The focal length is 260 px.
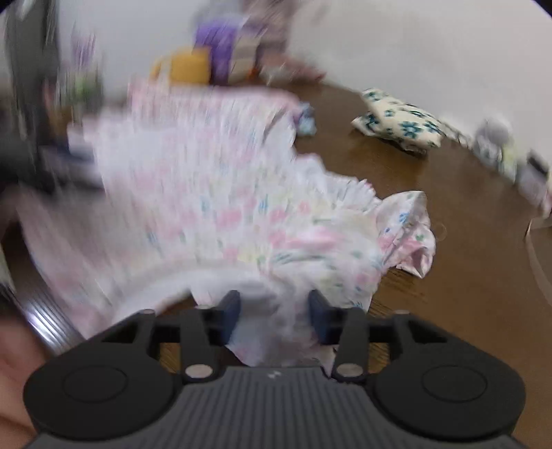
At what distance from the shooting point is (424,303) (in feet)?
0.679

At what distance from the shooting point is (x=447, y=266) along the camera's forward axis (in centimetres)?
24.0

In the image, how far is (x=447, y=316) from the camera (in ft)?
0.654

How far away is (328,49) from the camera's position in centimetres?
58.0

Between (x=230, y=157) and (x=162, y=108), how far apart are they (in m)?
0.166

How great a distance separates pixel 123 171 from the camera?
270 mm

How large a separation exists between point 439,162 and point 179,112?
463 mm

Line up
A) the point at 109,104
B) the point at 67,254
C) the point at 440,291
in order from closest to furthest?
the point at 67,254 < the point at 440,291 < the point at 109,104

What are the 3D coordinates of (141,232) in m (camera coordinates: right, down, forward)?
(-0.124, -0.001, 0.216)

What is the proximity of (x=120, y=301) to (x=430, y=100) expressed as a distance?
2.453 ft

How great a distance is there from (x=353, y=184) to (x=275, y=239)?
117 millimetres

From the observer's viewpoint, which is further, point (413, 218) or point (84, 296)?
point (413, 218)

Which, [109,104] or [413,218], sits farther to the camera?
[109,104]

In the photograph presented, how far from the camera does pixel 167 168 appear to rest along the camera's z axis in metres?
0.282

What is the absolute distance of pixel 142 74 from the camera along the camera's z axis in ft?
3.323

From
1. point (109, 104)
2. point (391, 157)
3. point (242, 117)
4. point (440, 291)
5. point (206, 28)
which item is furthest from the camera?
point (206, 28)

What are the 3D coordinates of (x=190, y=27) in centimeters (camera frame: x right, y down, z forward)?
(-33.0, -80.1, 72.2)

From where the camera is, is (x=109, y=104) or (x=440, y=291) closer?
(x=440, y=291)

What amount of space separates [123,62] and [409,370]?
1.647 m

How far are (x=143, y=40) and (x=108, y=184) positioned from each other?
1.158 meters

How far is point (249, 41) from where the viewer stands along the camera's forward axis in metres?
0.504

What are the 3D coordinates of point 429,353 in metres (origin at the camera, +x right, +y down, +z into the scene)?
(0.043, 0.033, 0.057)

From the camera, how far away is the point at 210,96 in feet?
1.100
